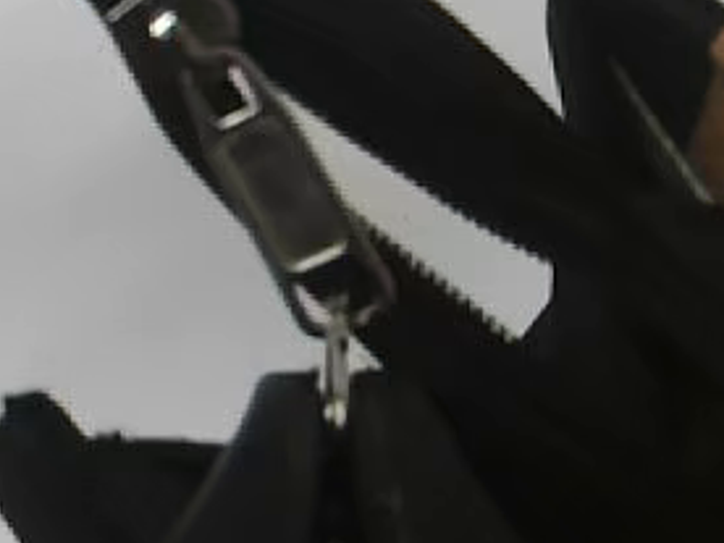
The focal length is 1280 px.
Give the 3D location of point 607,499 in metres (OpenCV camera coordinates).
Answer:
(0.022, 0.021, 0.119)

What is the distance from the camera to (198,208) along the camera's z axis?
343 millimetres

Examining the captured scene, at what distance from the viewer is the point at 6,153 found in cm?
36.7

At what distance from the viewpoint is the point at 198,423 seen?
0.321 m

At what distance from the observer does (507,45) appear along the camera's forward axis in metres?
0.338

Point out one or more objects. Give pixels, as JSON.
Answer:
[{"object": "zipper", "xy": [258, 171]}]

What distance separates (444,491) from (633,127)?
0.066 meters

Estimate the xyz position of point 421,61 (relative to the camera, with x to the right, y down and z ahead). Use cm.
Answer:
(0.5, -1.8, 10.8)

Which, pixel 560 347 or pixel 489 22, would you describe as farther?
pixel 489 22

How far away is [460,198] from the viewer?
117 millimetres

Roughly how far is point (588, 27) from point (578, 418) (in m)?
0.048

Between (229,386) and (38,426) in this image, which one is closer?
(38,426)

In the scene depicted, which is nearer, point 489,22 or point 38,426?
point 38,426

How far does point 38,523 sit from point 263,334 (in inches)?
7.21

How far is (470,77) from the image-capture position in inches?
4.32

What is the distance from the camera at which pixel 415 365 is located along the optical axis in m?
0.121

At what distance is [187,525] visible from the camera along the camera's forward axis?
0.092 m

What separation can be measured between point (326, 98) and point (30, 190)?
0.268m
